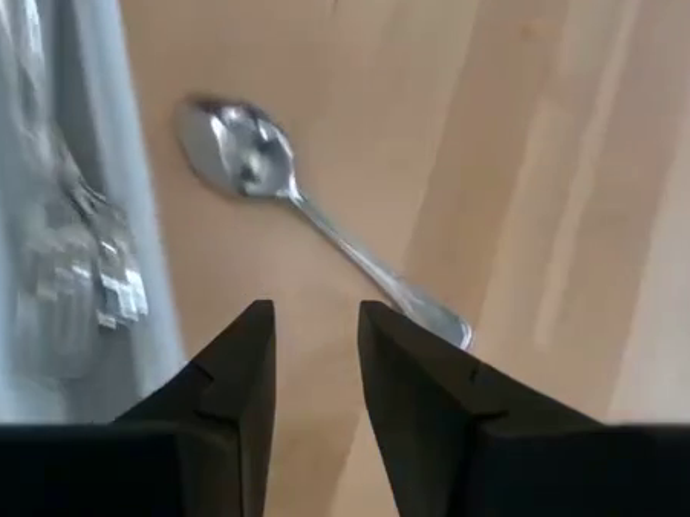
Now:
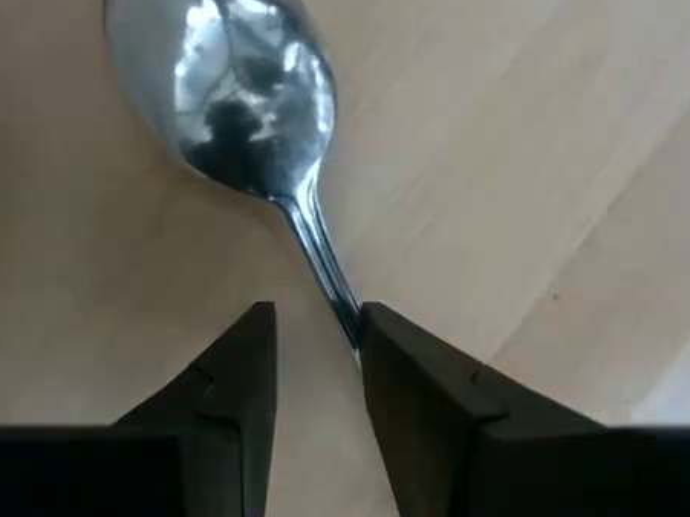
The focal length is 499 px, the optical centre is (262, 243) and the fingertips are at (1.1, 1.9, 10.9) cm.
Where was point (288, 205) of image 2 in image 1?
[287, 196]
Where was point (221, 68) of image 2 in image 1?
[236, 146]
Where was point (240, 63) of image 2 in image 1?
[247, 141]
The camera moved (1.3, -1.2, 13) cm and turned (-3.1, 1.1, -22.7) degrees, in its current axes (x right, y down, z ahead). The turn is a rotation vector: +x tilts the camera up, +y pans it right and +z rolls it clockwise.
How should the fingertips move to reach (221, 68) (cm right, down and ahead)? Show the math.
In image 1: (236, 146)
Lens distortion: small
With the camera's turn undone = (236, 146) rotated by (3.1, -1.1, 22.7) degrees = (272, 114)
Shift in x = 272 - 221 = 51 px
Pixels from centre = 272 - 262 = 10 px
Depth = (focal length * move right - pixels from centre * move ahead) / shift = (499 * 1.3 - 10 * 13) / 51 = (648.7 - 130) / 51 = 518.7 / 51 = 10.2 cm
Right of the camera = (x - centre x) * depth / focal length = (221 - 262) * 10.2 / 499 = -0.8 cm
Down from the camera = (y - centre y) * depth / focal length = (68 - 243) * 10.2 / 499 = -3.6 cm
From the fingertips = (right, down, depth) - fingertips = (-0.8, -3.6, 10.2) - (1.1, 1.9, 10.9) = (-1.9, -5.5, -0.7) cm
Between the fingers? no
